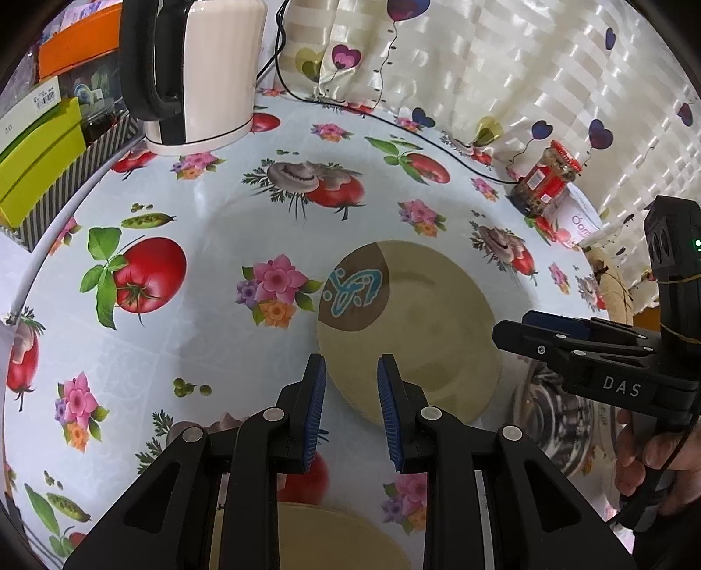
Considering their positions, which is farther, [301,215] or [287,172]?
[287,172]

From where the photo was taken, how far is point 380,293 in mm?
195

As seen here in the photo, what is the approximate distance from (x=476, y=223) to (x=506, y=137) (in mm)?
240

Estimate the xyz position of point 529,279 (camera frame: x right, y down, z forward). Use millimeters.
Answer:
(222, -18, 278)

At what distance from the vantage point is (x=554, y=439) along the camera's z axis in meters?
0.18

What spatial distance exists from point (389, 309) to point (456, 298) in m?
0.06

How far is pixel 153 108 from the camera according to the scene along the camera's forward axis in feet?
0.45

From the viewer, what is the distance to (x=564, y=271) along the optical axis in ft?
1.07

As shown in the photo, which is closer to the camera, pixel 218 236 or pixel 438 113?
pixel 218 236

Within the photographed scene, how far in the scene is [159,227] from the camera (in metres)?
0.18

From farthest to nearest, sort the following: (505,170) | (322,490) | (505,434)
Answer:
(505,170) → (322,490) → (505,434)

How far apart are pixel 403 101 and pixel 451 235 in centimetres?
28.1

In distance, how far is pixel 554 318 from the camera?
0.16 m

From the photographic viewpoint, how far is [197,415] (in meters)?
0.13

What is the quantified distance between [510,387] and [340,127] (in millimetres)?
374

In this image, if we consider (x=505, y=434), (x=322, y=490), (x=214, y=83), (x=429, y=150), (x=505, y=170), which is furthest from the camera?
(x=505, y=170)

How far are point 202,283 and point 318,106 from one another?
0.34 meters

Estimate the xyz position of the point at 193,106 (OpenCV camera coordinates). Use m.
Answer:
(-0.154, -0.186, 0.185)

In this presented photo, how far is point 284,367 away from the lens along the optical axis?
0.531 ft

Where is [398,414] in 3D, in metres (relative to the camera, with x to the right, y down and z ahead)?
(0.016, 0.039, 0.080)

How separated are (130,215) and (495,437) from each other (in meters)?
0.29

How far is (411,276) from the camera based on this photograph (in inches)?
8.19

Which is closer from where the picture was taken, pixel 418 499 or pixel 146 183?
pixel 418 499
